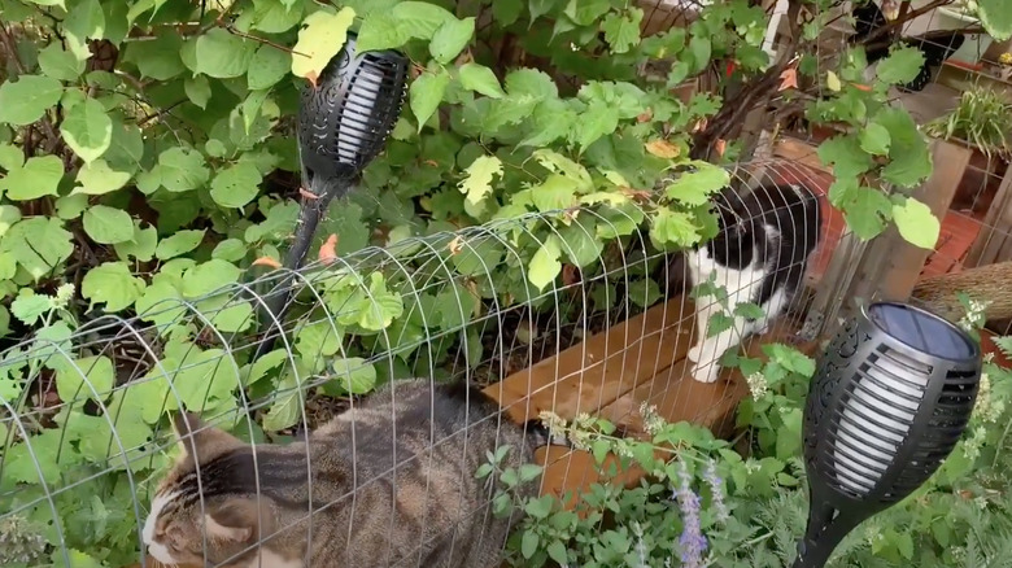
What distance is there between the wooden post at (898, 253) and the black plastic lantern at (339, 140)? 0.93 m.
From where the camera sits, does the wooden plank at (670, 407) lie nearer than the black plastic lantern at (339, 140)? No.
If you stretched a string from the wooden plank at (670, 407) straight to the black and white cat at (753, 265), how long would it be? 0.24 m.
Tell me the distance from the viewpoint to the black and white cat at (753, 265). 1.69 m.
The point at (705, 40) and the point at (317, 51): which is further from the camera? The point at (705, 40).
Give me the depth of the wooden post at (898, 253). 1.76 m.
